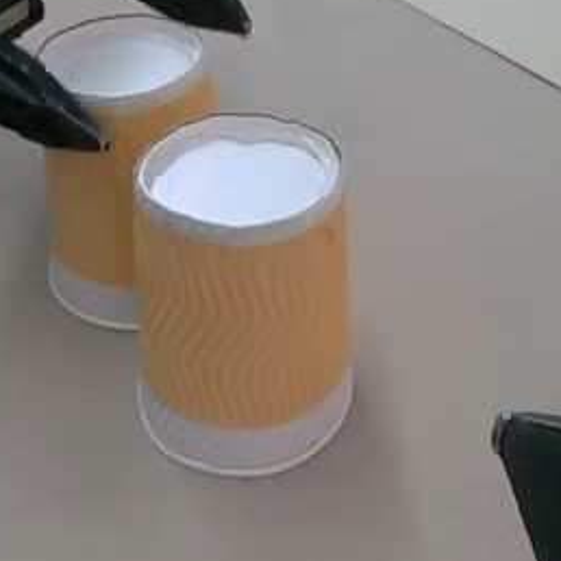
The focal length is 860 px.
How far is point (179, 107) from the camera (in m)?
0.261
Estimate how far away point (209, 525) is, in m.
0.259
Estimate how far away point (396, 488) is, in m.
0.263
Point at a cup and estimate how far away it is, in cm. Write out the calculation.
Pixel: (244, 394)
Endpoints: (238, 115), (248, 476)
Span in the image = √((248 − 238)² + (476 − 115)²) = 361 px
Physical span ≈ 10.9 cm
Depth = focal length × physical span / span in the image = 860 × 10.9 / 361 = 26.0 cm
